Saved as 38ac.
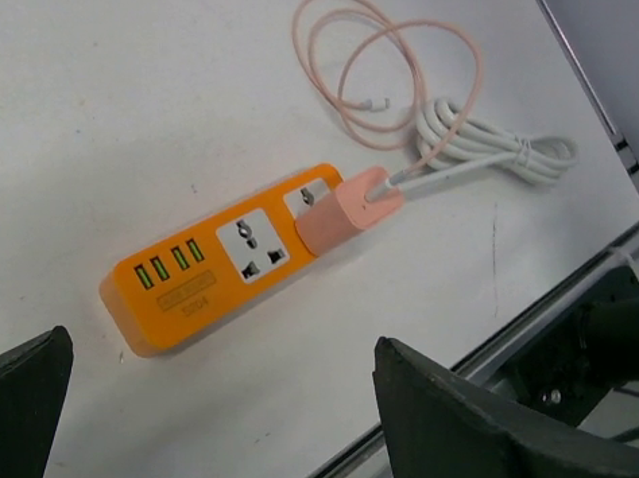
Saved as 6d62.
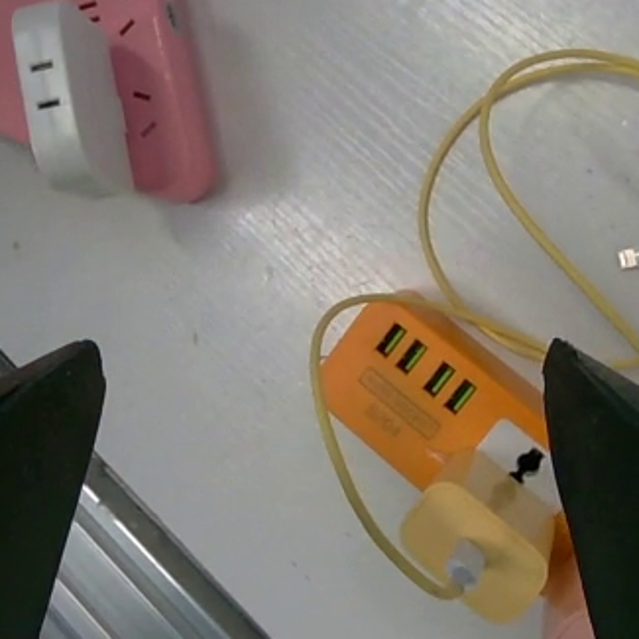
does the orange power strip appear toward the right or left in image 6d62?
Right

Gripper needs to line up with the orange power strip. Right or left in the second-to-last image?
Left

